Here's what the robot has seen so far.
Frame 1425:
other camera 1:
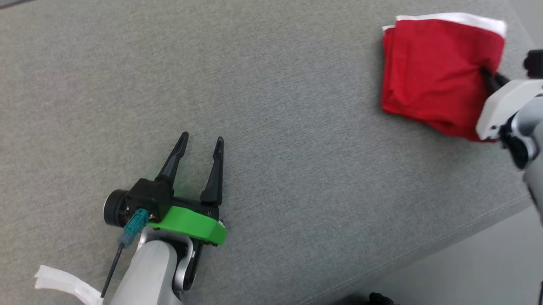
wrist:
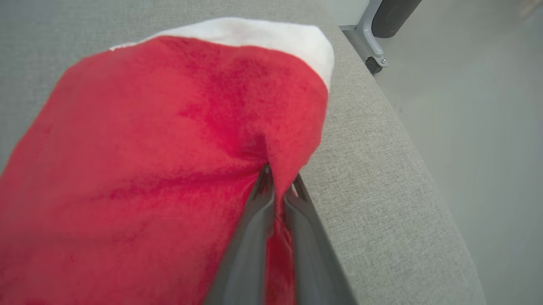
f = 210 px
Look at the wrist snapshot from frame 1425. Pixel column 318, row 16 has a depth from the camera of 27.3 cm.
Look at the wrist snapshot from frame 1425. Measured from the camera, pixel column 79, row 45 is 16.8 cm away.
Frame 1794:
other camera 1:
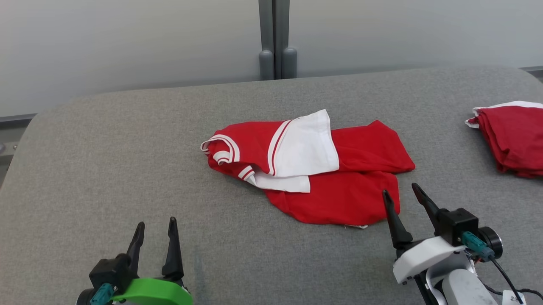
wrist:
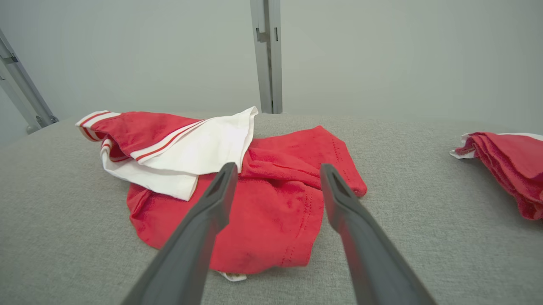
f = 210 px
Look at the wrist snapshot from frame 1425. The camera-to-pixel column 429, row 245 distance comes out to 15.8 cm.
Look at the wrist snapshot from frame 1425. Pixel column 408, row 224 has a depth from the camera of 16.3 cm.
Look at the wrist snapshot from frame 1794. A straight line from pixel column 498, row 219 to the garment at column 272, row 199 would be 22.4 cm long.
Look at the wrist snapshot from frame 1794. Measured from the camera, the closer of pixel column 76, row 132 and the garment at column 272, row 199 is the garment at column 272, row 199.
